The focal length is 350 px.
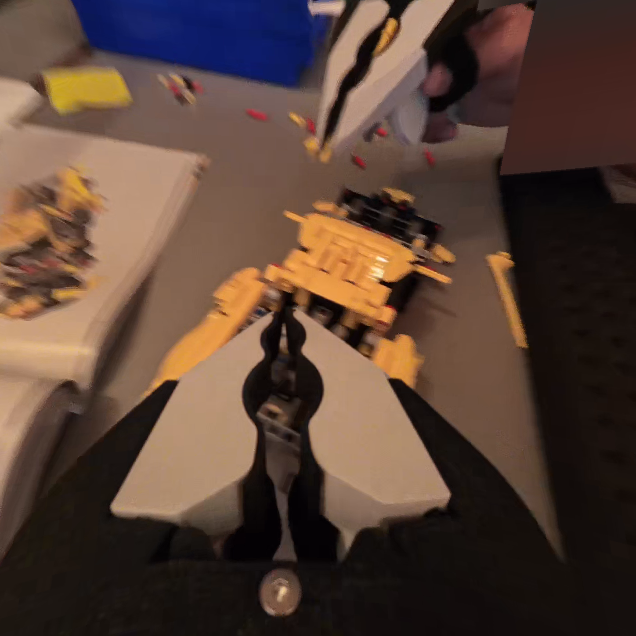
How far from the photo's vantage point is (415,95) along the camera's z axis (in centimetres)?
23.1

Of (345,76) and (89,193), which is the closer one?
(345,76)

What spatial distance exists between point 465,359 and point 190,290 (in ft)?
0.667

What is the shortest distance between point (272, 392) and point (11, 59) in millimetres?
539

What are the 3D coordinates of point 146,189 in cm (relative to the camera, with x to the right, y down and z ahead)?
(-15.5, -11.3, 31.4)

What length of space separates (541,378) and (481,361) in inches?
1.44

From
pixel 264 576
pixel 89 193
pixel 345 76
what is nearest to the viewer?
pixel 264 576

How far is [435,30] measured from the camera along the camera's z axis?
20.2 cm

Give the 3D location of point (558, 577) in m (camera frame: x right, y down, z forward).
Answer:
(0.037, 0.041, 0.055)

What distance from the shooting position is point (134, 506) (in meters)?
0.059

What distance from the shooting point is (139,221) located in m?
0.290

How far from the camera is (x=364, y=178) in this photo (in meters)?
0.369

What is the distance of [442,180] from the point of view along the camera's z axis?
1.258ft

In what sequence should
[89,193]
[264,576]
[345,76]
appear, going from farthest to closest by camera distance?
[89,193] > [345,76] > [264,576]

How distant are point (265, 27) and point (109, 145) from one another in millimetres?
215

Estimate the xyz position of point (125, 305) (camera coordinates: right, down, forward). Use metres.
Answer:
(-0.132, -0.007, 0.231)

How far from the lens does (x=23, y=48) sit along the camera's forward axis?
0.432 metres

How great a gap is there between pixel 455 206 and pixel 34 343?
14.19 inches

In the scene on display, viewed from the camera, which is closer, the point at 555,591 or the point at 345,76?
the point at 555,591

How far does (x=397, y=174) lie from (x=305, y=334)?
313 millimetres

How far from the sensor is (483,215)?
0.358 m

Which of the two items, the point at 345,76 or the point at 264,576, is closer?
the point at 264,576

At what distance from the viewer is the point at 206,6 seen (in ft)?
1.309
